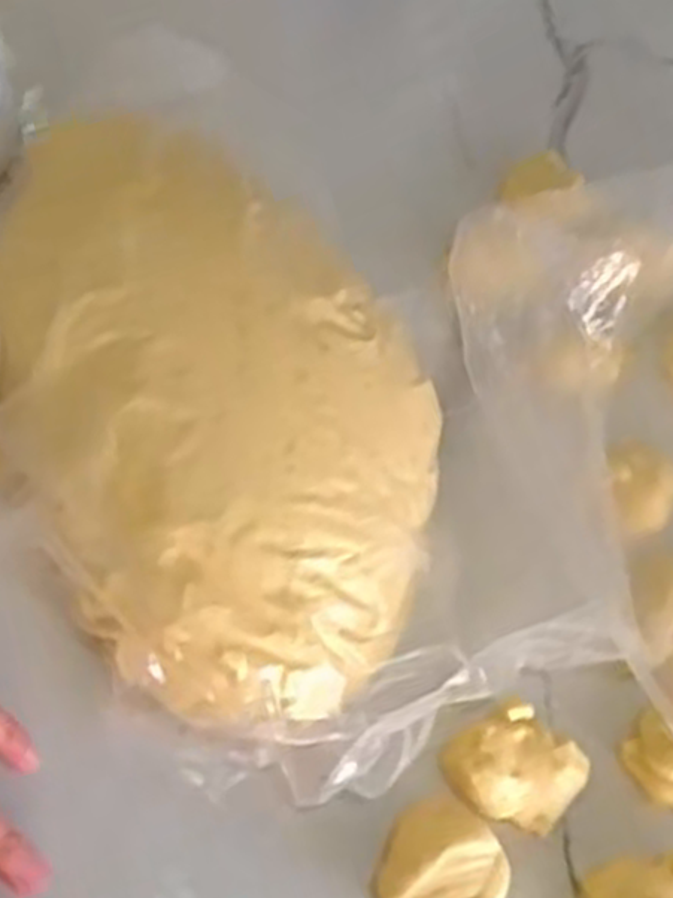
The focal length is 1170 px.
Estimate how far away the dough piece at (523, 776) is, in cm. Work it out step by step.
Edges: (460, 729), (563, 817)
Actual size: about 4.8 cm
Size in pixels = sqrt((563 - 460)^2 + (817 - 729)^2) = 135 px
Depth = focal length * actual size / size in pixels = 1170 * 4.8 / 135 = 41.6 cm
